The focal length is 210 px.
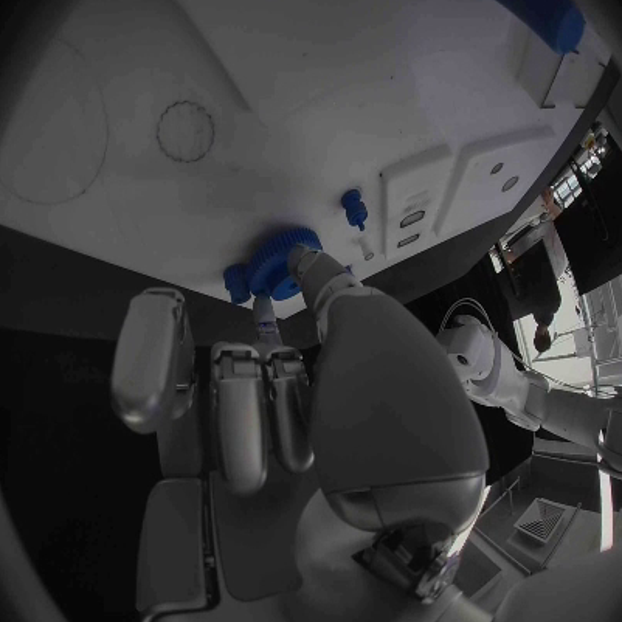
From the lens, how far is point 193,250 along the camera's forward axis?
12.0cm

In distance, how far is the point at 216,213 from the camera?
4.09 inches

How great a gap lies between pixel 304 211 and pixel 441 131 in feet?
0.317

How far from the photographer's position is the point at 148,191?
0.073m

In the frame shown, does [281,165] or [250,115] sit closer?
[250,115]

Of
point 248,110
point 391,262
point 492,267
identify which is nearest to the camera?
point 248,110

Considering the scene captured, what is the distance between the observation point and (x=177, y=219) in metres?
0.095

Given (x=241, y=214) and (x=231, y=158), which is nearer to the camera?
(x=231, y=158)

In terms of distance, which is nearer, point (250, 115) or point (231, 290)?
point (250, 115)

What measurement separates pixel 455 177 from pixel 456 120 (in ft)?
0.172

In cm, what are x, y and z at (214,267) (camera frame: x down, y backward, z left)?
(-2.7, -14.6, 7.2)

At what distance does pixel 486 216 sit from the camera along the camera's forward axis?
0.205 meters

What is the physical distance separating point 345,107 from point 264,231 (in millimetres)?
80

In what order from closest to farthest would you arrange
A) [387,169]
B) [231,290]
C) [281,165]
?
[281,165] → [387,169] → [231,290]

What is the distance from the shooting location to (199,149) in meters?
0.070

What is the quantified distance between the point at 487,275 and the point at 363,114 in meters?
1.711

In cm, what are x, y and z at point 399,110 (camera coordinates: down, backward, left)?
(-8.0, -8.0, -4.3)

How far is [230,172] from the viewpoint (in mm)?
87

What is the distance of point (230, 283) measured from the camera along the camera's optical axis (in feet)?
0.491

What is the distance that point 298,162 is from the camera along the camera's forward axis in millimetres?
96

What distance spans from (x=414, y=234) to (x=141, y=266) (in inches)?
9.15

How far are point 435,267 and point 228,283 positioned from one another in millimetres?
378

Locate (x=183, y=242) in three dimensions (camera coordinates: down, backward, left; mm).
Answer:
(-34, -111, 77)
